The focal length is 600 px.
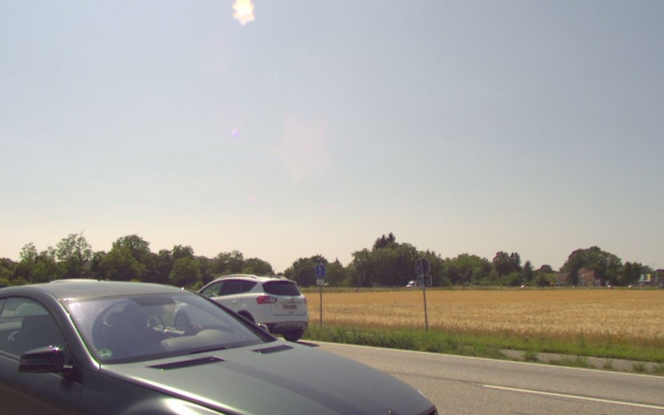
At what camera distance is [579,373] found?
35.7 feet

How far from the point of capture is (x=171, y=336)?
200 inches

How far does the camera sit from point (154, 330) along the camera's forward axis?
201 inches

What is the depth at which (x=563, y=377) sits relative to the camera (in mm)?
10260

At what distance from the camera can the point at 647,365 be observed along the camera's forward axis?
14.1m

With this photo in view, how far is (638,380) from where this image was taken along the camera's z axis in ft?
32.6

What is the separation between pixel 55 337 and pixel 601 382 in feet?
27.1

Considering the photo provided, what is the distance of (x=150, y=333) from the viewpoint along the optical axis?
16.7 ft

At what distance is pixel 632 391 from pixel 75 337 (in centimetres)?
764

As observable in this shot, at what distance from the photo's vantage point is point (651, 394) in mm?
8597

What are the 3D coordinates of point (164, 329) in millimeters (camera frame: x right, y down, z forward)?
(-1470, 1041, 5074)

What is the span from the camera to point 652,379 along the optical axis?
1046 cm

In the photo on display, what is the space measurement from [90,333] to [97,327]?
74mm

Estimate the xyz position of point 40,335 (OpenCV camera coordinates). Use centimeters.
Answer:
(-270, 115, 523)

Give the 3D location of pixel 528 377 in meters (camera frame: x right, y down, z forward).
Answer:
(3.15, 2.70, 9.93)
